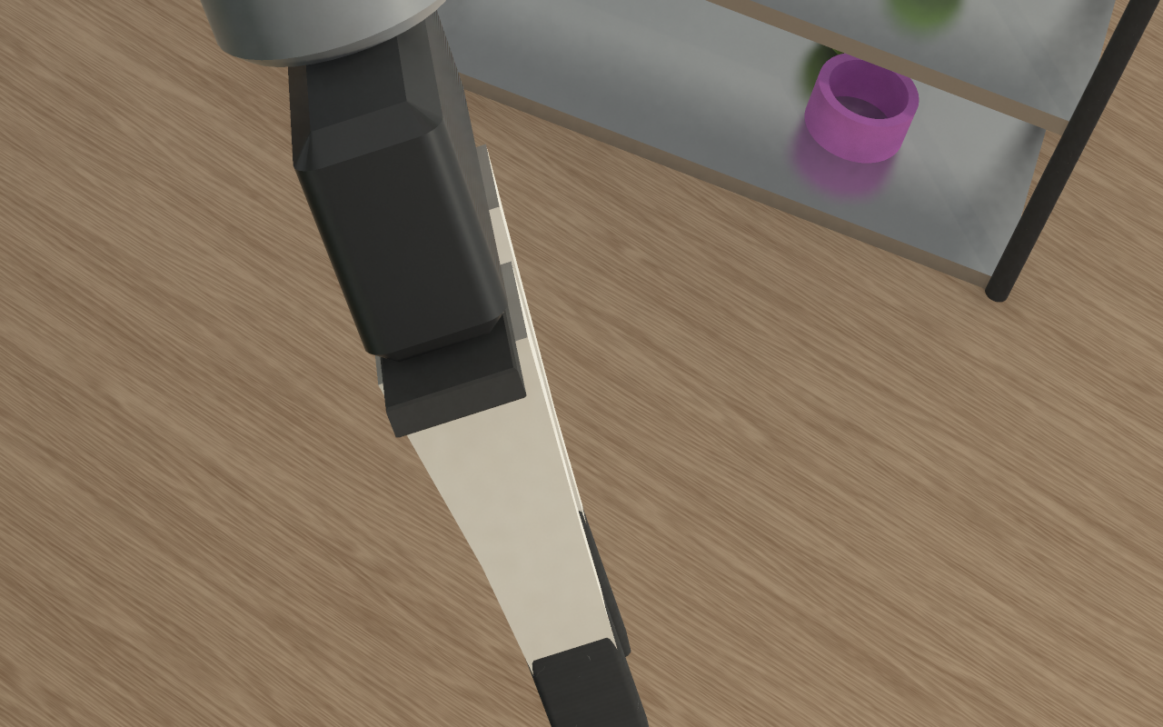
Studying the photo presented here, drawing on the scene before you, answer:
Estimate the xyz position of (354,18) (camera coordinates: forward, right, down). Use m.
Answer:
(0.417, -0.037, -0.056)

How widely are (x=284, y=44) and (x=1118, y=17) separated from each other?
2.258 m

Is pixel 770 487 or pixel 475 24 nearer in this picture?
pixel 770 487

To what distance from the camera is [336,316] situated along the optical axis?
2117 mm

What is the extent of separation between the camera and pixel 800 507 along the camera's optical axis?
2.091 metres

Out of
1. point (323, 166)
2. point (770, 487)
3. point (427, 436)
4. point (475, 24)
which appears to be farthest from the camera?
point (475, 24)

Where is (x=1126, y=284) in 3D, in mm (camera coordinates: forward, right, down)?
(2335, 500, -72)

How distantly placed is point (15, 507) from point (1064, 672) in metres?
0.835

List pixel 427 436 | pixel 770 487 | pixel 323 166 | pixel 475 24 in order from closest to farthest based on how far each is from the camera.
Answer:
1. pixel 323 166
2. pixel 427 436
3. pixel 770 487
4. pixel 475 24

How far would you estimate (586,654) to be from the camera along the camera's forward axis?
0.487m

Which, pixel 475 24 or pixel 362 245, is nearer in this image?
pixel 362 245

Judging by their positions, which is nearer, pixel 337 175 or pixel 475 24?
pixel 337 175

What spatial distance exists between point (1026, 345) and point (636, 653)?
1.701 ft

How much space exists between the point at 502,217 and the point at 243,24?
0.077 metres

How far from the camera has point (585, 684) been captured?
490mm

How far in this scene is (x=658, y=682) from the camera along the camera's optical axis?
76.88 inches

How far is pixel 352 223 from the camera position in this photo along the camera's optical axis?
40.4cm

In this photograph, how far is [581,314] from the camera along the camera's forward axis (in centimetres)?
217.4

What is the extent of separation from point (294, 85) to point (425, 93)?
30 millimetres

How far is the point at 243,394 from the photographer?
2045 mm

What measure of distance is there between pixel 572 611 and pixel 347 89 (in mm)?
120

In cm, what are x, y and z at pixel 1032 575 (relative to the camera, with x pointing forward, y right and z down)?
(209.6, 37.2, 17.5)

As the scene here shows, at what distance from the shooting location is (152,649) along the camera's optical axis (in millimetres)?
1879
